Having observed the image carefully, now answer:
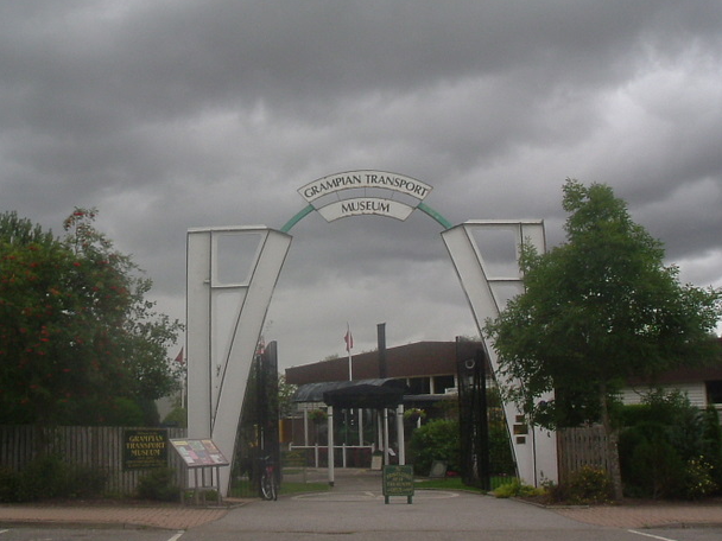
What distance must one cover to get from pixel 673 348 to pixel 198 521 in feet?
31.3

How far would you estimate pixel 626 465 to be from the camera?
19370mm

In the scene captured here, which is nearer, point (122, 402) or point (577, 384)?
point (577, 384)

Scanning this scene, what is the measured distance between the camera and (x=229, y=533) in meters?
14.5

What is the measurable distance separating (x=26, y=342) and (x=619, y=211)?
462 inches

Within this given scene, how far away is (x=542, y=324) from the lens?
18.4 m

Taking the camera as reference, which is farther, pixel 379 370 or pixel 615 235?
pixel 379 370

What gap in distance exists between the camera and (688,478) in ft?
61.1

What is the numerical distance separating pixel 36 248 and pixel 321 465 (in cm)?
2595

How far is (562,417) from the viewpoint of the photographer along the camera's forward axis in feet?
63.2

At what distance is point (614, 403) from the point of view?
19885 mm

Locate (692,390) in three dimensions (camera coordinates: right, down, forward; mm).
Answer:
(14053, 5106, 39329)

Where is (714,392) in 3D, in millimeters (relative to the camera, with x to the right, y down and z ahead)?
(14947, 5152, 39302)

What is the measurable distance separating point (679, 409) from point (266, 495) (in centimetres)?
933

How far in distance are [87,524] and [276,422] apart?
8.26 m

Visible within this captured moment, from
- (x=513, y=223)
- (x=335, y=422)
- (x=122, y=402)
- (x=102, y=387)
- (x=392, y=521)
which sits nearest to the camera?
(x=392, y=521)

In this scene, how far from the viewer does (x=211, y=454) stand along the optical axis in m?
19.2

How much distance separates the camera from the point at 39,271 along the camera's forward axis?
1801cm

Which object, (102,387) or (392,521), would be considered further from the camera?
(102,387)

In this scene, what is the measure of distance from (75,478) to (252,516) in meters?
4.18

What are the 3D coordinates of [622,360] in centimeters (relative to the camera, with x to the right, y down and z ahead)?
(506, 173, 1795)

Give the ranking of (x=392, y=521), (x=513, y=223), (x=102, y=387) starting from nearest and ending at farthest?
(x=392, y=521)
(x=102, y=387)
(x=513, y=223)

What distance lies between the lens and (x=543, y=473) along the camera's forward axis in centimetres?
2148
